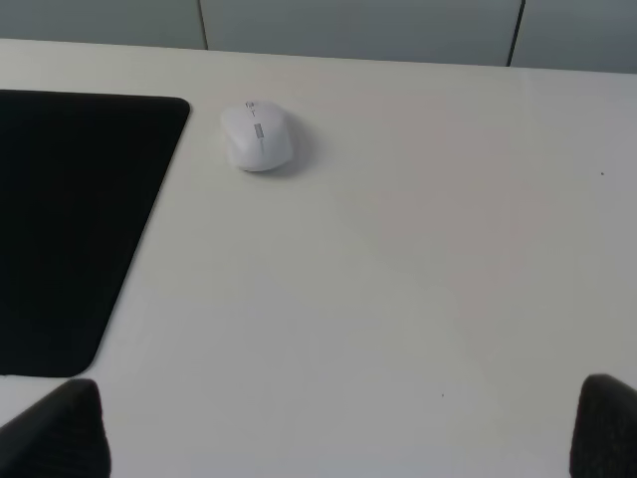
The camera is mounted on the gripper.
Operator: Where does the mouse at (258, 136) sit, left or right, with respect to the gripper?
Robot: Left
Operator: Quick check: fingertips to the mouse at (258, 136), along the approach axis, how far? Roughly is fine.
Robot: 424mm
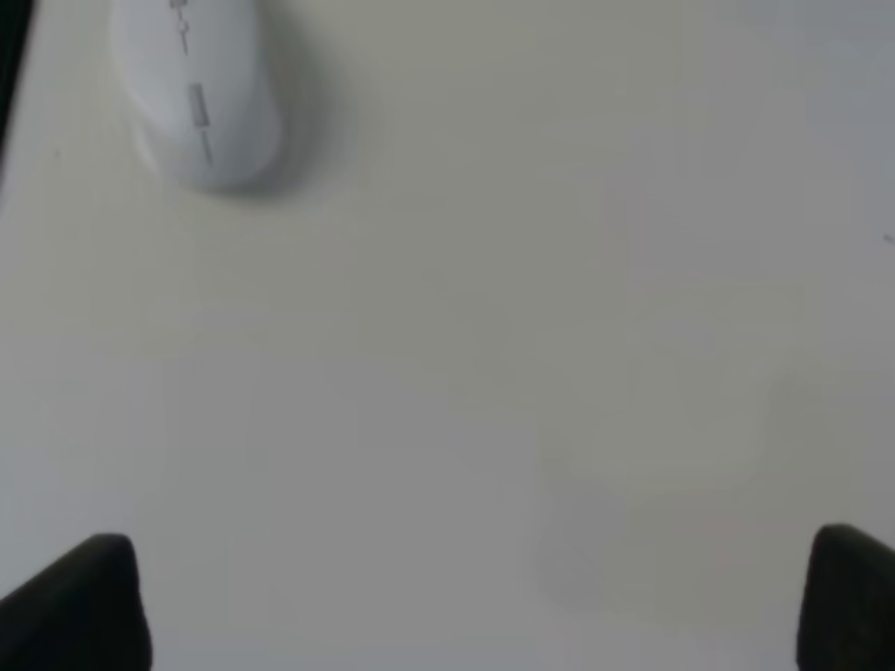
Operator: Where does the mouse at (195, 98) sit, left or right, with respect to the gripper?
Robot: Left
Operator: Quick check: fingertips to the mouse at (195, 98), along the approach axis, how far? Roughly is fine.
Robot: 265mm
